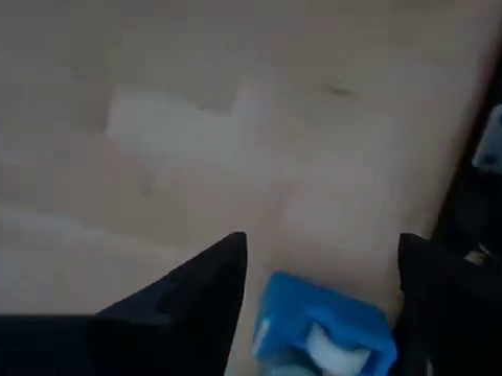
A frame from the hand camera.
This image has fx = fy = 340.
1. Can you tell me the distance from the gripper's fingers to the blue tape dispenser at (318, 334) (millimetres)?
around 186 mm
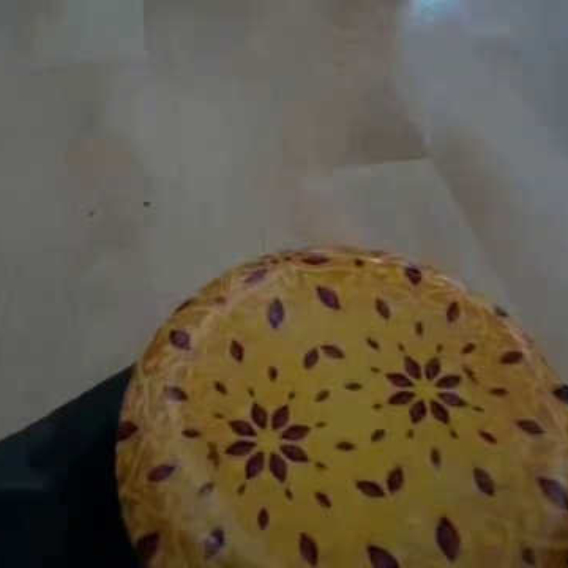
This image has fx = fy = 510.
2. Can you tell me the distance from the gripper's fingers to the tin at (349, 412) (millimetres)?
around 41 mm
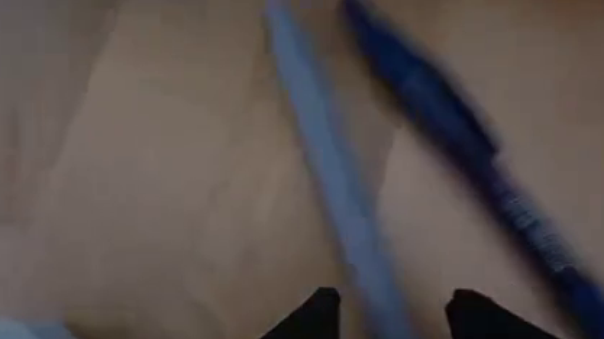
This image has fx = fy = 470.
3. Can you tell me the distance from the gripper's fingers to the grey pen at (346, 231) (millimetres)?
around 22 mm
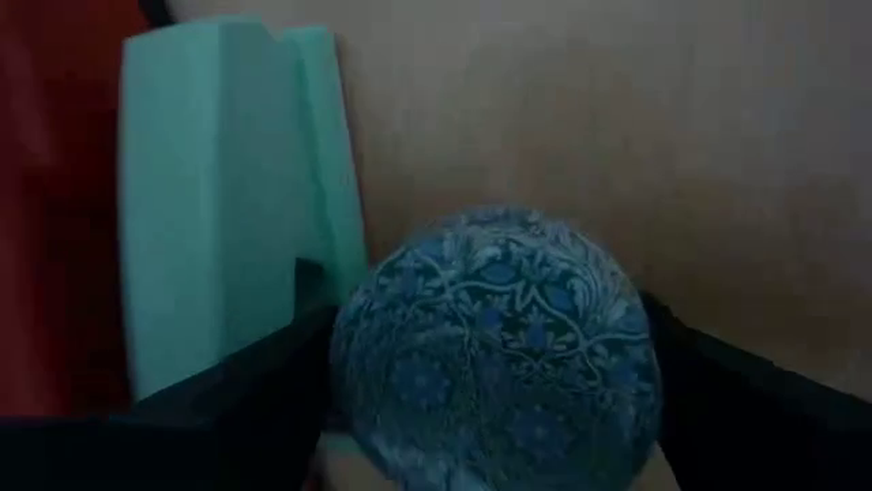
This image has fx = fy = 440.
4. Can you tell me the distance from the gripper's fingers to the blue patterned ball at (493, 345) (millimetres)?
around 37 mm
